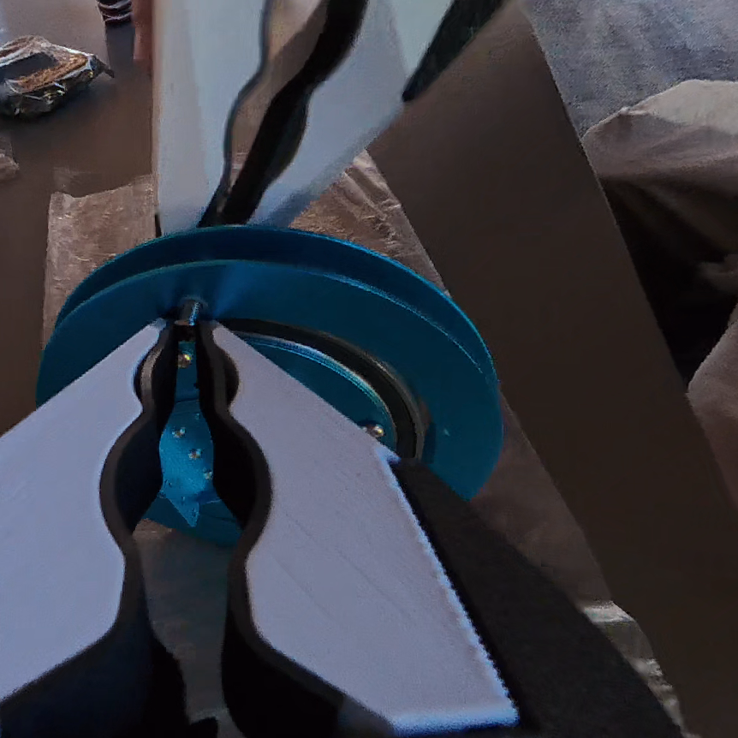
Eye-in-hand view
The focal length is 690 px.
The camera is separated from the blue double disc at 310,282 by fourteen centimetres.
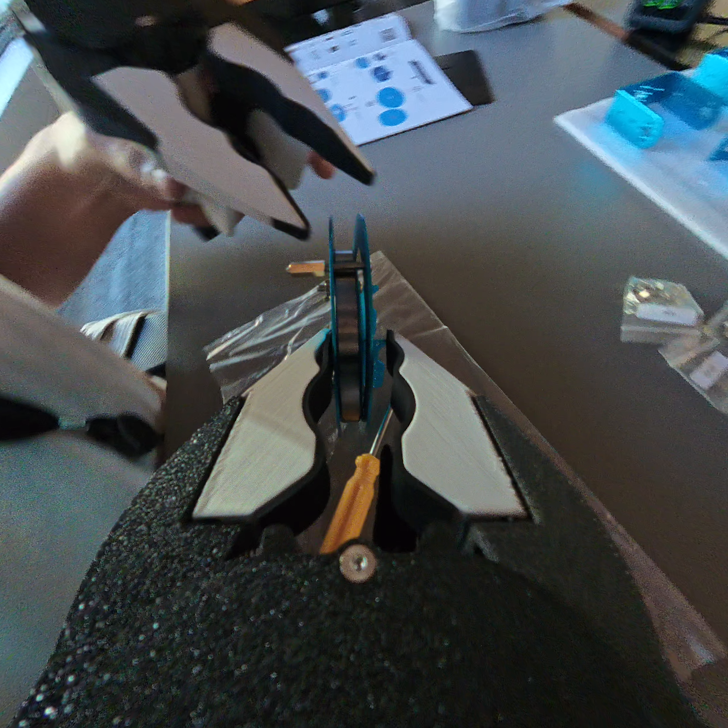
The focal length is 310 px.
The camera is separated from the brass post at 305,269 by fourteen centimetres.
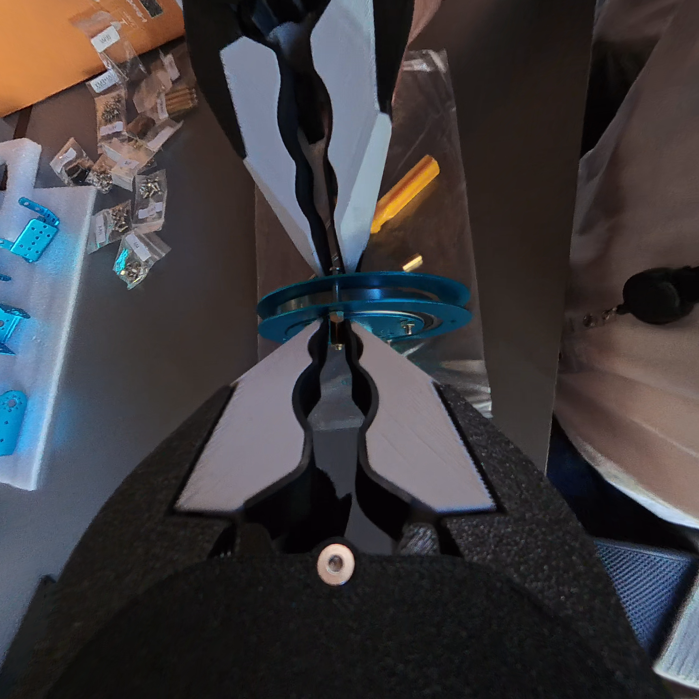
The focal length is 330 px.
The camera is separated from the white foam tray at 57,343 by thirty-two centimetres.
